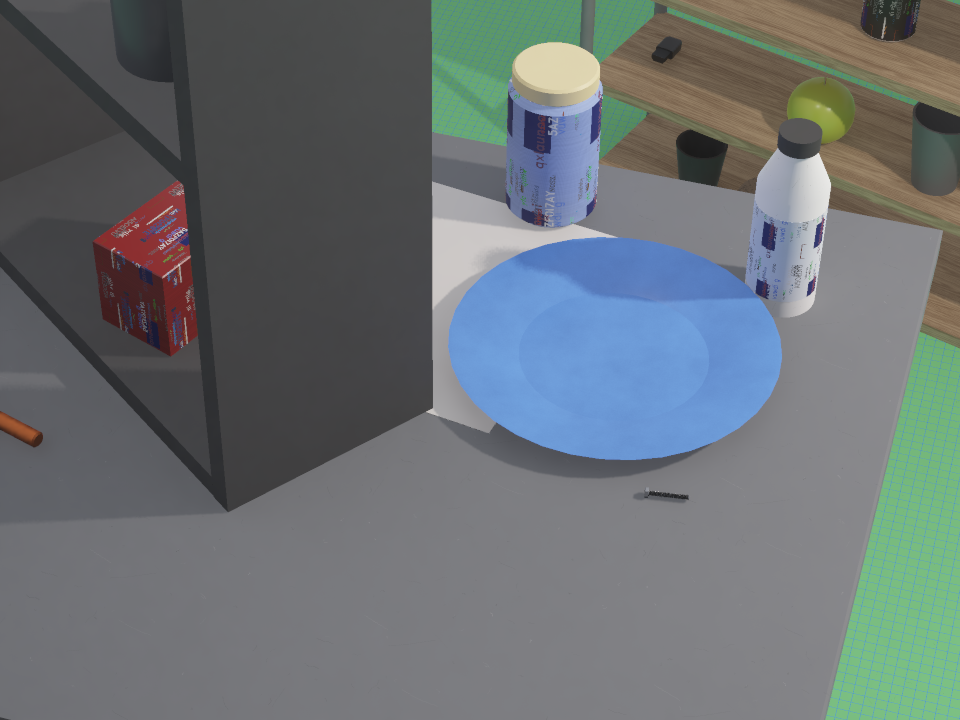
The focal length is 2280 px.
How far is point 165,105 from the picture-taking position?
136.8 centimetres

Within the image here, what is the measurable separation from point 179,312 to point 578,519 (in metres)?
0.314

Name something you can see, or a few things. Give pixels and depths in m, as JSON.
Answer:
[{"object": "plate", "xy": [615, 348], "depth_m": 1.622}]

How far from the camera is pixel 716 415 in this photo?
5.118 ft

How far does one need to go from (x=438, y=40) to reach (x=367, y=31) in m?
1.978

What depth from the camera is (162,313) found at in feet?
5.132

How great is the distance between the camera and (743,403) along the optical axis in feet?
5.141

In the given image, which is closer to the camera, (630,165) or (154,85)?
(154,85)

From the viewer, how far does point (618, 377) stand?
160.0 centimetres

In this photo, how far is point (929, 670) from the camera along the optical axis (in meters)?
2.432

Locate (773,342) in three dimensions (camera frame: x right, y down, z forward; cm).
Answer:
(20.8, -1.2, 161.2)

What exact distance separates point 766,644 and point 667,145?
68.16 inches

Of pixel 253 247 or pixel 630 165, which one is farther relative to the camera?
pixel 630 165

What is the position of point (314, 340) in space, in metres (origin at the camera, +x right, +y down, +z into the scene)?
(-0.106, -0.013, 1.461)

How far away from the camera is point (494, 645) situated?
4.666 feet

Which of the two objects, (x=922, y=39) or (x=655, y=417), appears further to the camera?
(x=922, y=39)

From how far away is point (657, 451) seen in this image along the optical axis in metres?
1.529

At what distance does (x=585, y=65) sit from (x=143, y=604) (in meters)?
0.520
